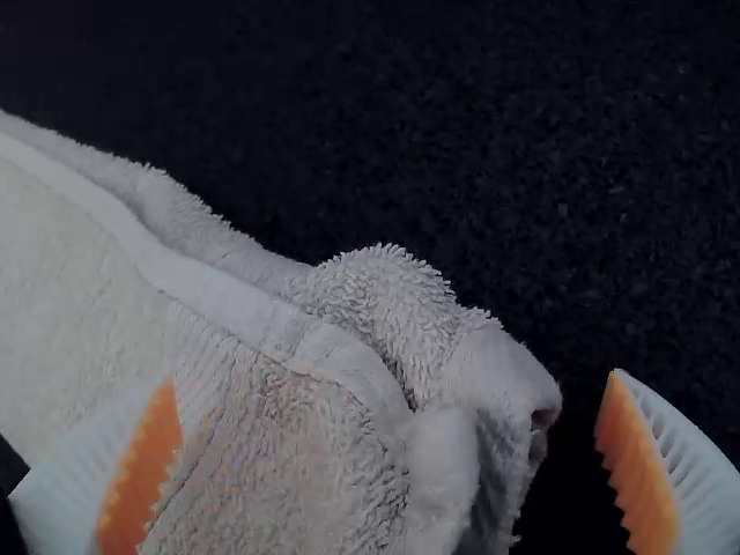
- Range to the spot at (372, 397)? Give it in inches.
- 5 inches
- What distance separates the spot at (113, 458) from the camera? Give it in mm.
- 95 millimetres
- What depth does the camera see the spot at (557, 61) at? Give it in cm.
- 14 centimetres
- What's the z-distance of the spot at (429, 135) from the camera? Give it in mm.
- 150 millimetres
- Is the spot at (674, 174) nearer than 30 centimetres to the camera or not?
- yes
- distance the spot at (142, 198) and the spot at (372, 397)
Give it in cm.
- 9 centimetres
